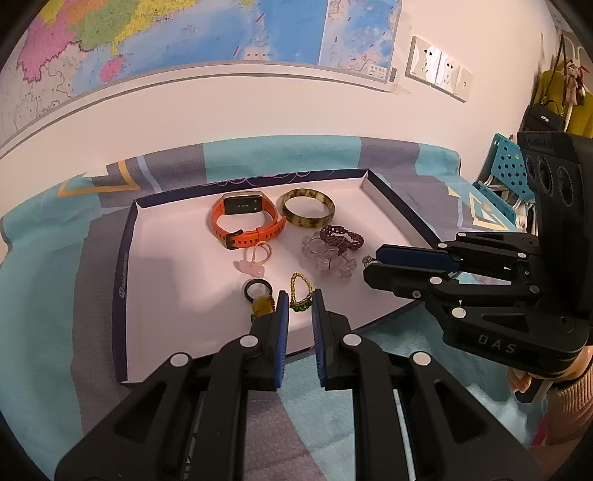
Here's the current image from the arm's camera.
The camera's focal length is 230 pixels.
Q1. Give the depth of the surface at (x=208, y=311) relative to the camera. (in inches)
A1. 6 inches

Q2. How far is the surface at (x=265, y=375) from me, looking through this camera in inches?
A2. 3 inches

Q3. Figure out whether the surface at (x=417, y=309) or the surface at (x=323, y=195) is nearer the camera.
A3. the surface at (x=417, y=309)

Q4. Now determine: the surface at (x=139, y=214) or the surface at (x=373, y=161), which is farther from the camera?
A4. the surface at (x=373, y=161)

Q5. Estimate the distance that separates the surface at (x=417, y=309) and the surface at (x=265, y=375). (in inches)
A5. 7 inches

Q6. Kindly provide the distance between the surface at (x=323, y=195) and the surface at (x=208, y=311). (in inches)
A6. 7 inches

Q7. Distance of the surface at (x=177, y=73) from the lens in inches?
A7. 8 inches

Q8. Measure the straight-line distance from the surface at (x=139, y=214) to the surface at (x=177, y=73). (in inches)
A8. 7 inches

